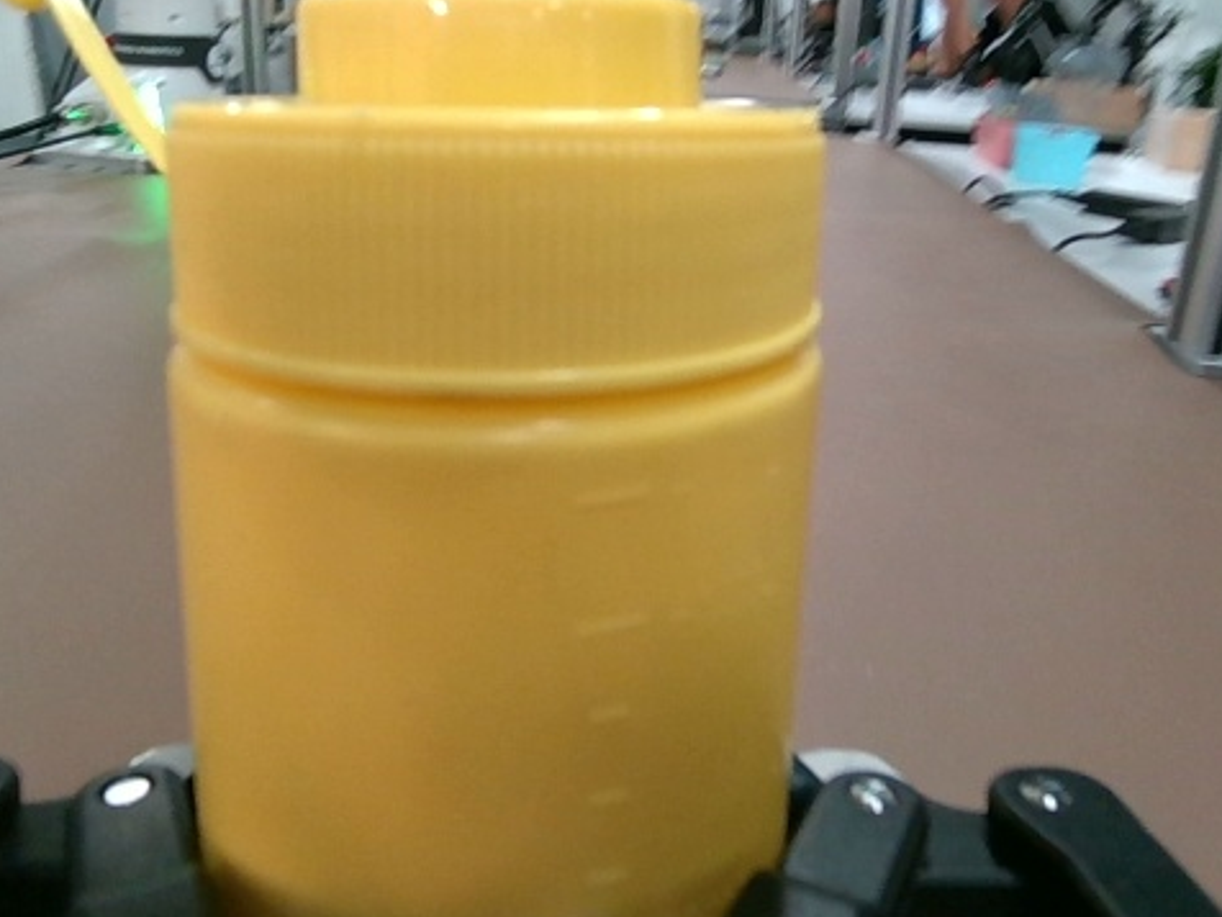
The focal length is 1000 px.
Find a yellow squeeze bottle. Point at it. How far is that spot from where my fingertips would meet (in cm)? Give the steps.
Where the fingertips would meet: pixel (538, 689), depth: about 16.4 cm
Yellow squeeze bottle: pixel (499, 368), depth: about 7.7 cm
Forward = object depth - fingertip depth = 7.7 - 16.4 = -8.7 cm
Right of the fingertips: about 0.3 cm
Down from the fingertips: about -5.7 cm
Distance = sqrt(forward^2 + right^2 + down^2) = sqrt((-8.7)^2 + 0.3^2 + (-5.7)^2) = 10.4 cm
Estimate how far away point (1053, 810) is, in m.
0.098
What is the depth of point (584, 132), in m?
0.075
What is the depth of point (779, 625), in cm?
9.4
